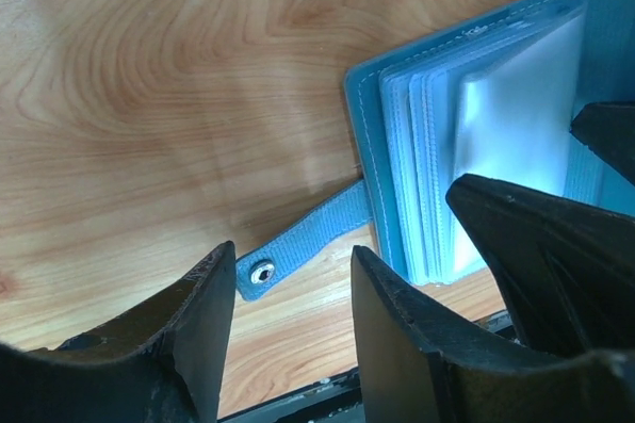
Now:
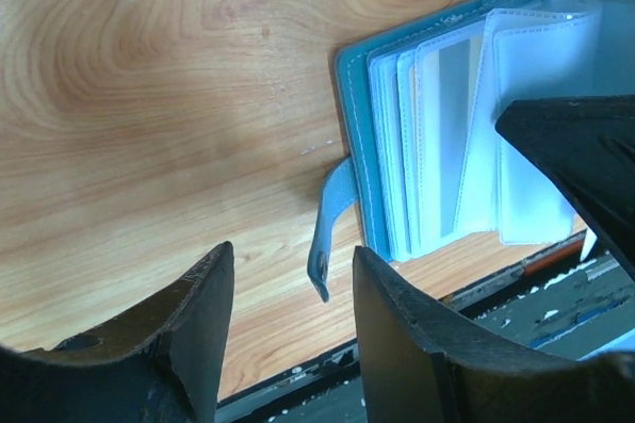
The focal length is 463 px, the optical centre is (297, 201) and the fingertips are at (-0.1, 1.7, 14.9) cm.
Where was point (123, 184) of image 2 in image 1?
[170, 189]
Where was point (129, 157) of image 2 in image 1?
[179, 162]
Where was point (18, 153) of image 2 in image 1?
[73, 153]
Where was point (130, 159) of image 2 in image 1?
[179, 164]
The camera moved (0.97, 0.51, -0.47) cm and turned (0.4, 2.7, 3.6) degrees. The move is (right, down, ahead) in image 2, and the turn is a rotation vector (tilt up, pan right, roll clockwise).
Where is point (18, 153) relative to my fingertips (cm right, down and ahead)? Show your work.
Same point in image 1: (73, 153)
Lens distortion: small
Corrected for the turn = (73, 153) rotated by (-0.4, -2.7, -3.6) degrees = (43, 170)
Disparity in x = 43 − 18 = 25 px
Pixels from centre = 43 − 297 = -254 px
Depth = (focal length × move right − pixels from centre × move ahead) / disparity = (463 × 0.97 − (-254) × (-0.47)) / 25 = (449.11 − 119.38) / 25 = 329.73 / 25 = 13.2 cm
Right of the camera = (x − centre x) × depth / focal length = (18 − 297) × 13.2 / 463 = -8.0 cm
Down from the camera = (y − centre y) × depth / focal length = (153 − 201) × 13.2 / 463 = -1.4 cm
From the fingertips = (right, down, depth) − fingertips = (-8.0, -1.4, 13.2) − (-0.1, 1.7, 14.9) = (-7.9, -3.1, -1.7) cm
If I closed now, would that point be between the fingertips? no
